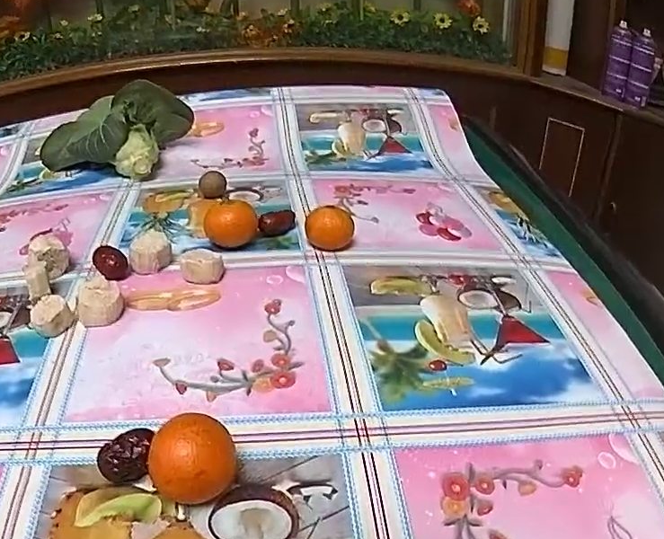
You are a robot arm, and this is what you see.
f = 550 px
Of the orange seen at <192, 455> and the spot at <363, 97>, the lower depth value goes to the orange seen at <192, 455>.
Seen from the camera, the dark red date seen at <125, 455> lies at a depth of 19.2 cm.
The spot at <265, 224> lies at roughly 37.5 cm from the camera.
